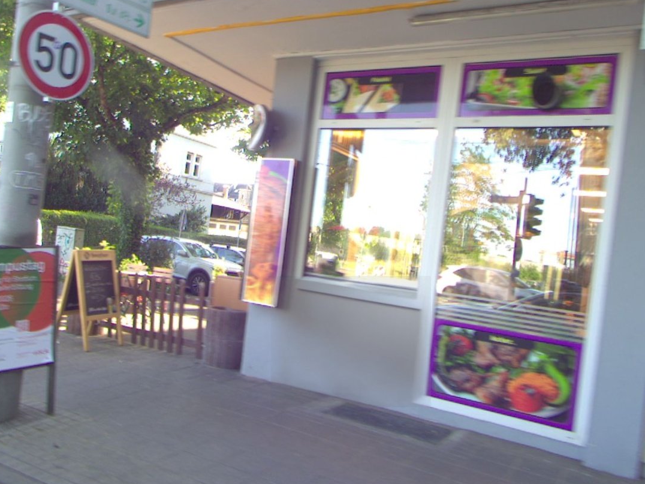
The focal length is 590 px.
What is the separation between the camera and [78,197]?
3318cm

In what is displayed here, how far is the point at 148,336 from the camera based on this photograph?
698 cm

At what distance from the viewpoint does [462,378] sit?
516 centimetres

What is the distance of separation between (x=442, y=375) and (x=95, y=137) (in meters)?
10.8

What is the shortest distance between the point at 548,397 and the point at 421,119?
97.5 inches

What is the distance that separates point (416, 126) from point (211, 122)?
1134 centimetres

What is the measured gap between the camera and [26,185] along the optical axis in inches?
1343

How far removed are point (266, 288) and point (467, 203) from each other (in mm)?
4142

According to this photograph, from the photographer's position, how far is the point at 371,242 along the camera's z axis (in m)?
9.32

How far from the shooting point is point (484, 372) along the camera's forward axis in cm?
512

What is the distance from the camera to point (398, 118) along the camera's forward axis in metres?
5.60

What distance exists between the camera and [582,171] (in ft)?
30.2

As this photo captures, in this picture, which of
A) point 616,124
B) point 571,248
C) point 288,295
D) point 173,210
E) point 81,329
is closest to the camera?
point 616,124

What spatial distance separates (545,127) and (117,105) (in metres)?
10.7

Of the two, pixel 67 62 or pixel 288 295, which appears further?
pixel 288 295

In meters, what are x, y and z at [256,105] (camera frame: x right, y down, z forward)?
(-0.67, -1.33, 5.96)

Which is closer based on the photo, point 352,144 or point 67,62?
point 67,62

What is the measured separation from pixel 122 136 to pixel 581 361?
1146 centimetres

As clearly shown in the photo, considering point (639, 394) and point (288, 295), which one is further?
point (288, 295)

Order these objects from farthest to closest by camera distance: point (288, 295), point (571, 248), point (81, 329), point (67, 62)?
1. point (571, 248)
2. point (81, 329)
3. point (288, 295)
4. point (67, 62)

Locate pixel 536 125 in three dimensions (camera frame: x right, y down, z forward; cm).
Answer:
(172, -91, 507)

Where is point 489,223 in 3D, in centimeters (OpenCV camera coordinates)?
(234, -25, 873)

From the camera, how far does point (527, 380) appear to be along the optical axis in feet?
16.3
